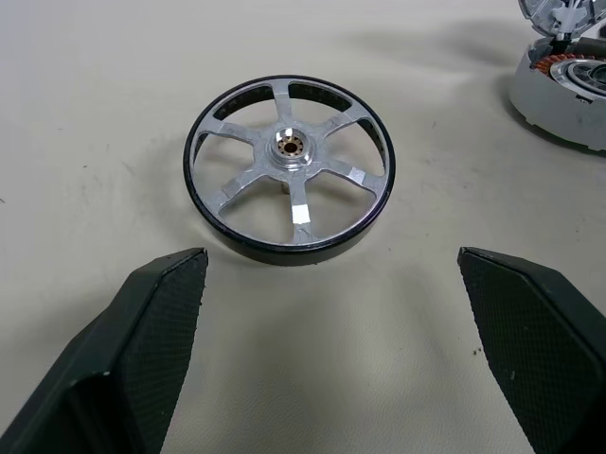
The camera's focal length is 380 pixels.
depth of the rotor at <290, 171> (mm) ... 146
Distance (the rotor at <290, 171>, the surface at <48, 379>) (mm) ... 106
3D dist the surface at <583, 120> to the surface at <350, 252> (mm) ... 142
closest between the surface at <48, 379> and the surface at <583, 120> ... surface at <48, 379>
